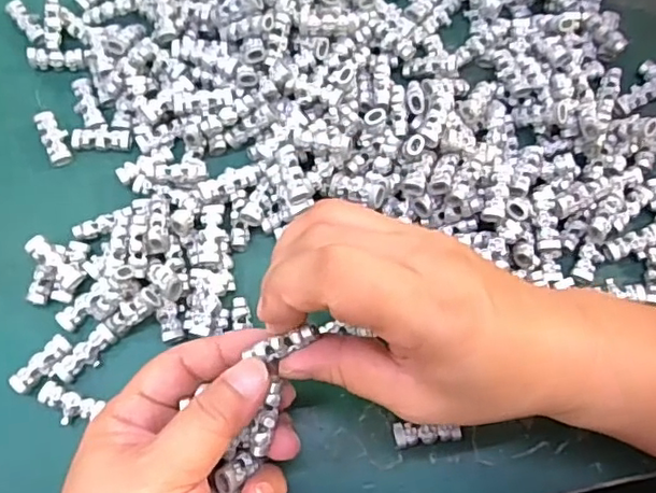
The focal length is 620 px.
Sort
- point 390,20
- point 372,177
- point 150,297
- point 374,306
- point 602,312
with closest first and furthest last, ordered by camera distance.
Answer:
point 374,306 → point 602,312 → point 150,297 → point 372,177 → point 390,20

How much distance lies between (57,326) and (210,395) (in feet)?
0.35

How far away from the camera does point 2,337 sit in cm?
29.0

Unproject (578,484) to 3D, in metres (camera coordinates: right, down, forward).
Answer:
(0.115, 0.109, 0.283)

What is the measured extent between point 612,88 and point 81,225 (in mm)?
290

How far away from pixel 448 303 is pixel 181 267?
0.15 m

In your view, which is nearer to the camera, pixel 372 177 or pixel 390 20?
pixel 372 177

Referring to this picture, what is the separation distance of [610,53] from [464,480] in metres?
0.25

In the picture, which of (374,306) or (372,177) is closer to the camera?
(374,306)

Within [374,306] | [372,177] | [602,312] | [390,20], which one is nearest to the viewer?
[374,306]

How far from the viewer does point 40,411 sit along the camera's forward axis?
0.28 m

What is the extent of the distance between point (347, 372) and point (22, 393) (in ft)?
0.51

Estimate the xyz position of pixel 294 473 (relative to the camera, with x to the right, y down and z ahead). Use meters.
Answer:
(-0.015, 0.103, 0.281)

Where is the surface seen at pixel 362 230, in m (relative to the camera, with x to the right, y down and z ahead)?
(0.012, -0.005, 0.218)

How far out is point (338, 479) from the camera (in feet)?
0.92

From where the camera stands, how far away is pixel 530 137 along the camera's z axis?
333 mm

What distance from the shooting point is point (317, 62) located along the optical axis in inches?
13.01

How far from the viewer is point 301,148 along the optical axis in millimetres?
309

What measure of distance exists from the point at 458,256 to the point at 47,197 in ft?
0.71

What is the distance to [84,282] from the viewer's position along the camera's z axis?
0.972 feet

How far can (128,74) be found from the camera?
0.33 metres

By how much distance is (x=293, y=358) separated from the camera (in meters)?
0.23
